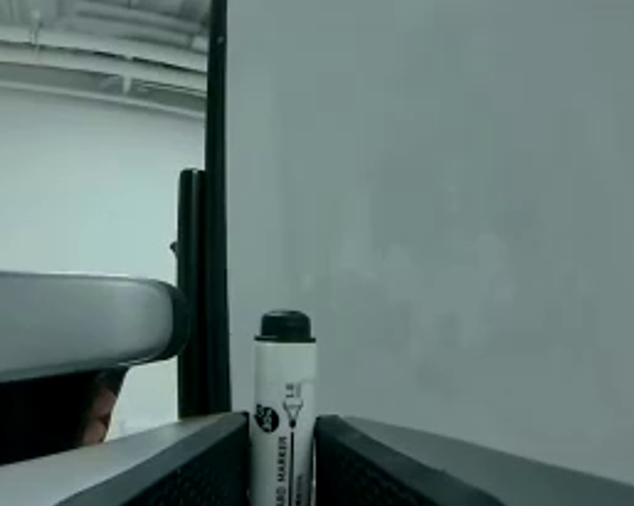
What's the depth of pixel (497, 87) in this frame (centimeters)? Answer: It's about 15.4 cm away.
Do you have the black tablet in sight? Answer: no
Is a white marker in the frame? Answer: yes
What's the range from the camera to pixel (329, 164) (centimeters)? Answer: That's 20.1 cm.
